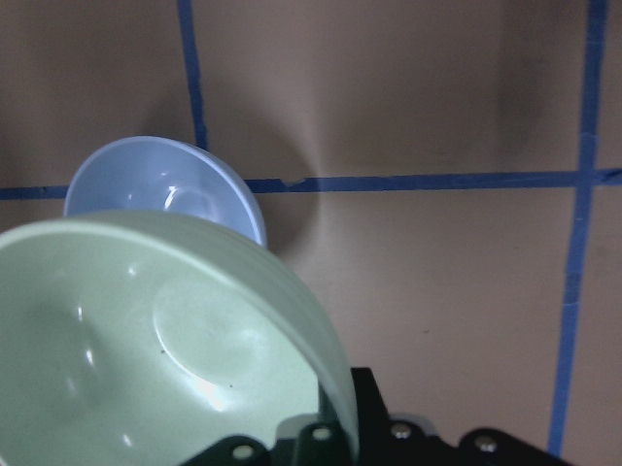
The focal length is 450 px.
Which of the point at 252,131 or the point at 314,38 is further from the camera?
the point at 252,131

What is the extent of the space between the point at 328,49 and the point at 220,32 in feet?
0.231

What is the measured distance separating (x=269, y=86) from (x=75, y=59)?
0.458ft

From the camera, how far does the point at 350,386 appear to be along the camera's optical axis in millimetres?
133

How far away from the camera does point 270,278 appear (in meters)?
0.135

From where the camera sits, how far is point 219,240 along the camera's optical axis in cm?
13.9

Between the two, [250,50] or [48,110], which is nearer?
[250,50]

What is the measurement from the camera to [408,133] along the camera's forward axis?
0.920ft

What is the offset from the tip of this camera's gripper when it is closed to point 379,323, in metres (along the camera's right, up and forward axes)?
(0.036, -0.008, 0.164)

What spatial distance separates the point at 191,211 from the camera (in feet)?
1.045

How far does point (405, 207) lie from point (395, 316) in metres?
0.081

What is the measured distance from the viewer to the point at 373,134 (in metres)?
0.285

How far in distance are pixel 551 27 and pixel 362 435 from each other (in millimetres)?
243

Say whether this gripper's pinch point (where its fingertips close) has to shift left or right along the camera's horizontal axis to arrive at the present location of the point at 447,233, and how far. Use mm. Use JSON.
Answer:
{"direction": "right", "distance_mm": 76}

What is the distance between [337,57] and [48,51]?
0.203 m

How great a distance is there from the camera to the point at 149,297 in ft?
0.593

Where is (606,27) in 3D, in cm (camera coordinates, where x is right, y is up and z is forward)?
(15.9, 11.1, 24.3)

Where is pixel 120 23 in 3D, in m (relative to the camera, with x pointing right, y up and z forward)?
(-0.126, 0.137, 0.295)

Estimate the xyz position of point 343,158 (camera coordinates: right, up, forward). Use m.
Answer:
(0.020, 0.048, 0.293)

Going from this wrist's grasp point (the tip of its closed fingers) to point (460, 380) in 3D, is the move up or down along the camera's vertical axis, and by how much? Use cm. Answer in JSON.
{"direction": "down", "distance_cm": 4.8}

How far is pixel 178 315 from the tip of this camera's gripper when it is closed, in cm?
7.6

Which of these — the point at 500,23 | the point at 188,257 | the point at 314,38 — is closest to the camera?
the point at 188,257

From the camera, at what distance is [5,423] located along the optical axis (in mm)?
154

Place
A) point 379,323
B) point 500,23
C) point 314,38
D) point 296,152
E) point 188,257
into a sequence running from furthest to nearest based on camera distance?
point 379,323
point 296,152
point 314,38
point 500,23
point 188,257

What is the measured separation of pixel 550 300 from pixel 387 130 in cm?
15.4

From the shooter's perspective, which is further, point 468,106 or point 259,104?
point 259,104

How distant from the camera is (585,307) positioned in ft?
0.956
